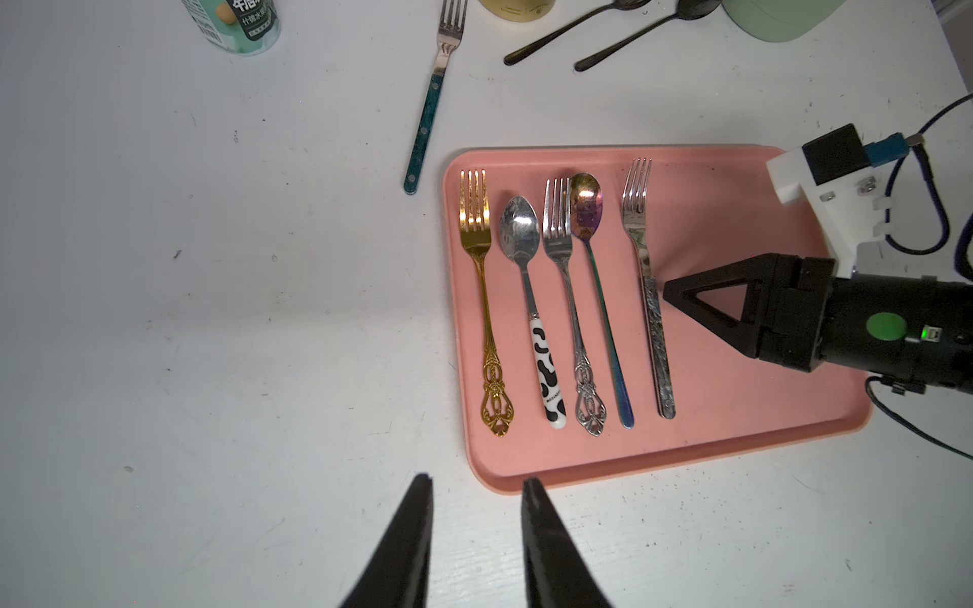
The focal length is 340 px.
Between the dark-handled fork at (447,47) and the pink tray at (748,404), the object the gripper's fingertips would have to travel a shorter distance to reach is the pink tray.
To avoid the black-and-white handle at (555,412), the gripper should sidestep left.
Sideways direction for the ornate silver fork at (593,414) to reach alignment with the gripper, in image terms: left.
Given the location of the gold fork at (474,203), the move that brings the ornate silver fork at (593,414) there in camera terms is 9.9 centimetres to the left, 16.8 centimetres up and 1.5 centimetres forward.
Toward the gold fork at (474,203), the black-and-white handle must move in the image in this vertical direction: up.
